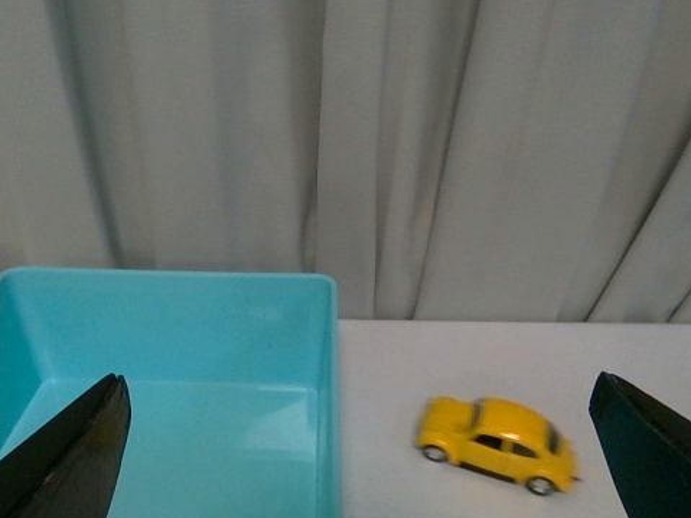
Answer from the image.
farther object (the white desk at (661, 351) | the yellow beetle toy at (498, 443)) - the white desk
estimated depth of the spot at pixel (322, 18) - 0.394 meters
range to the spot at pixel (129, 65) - 0.405 meters
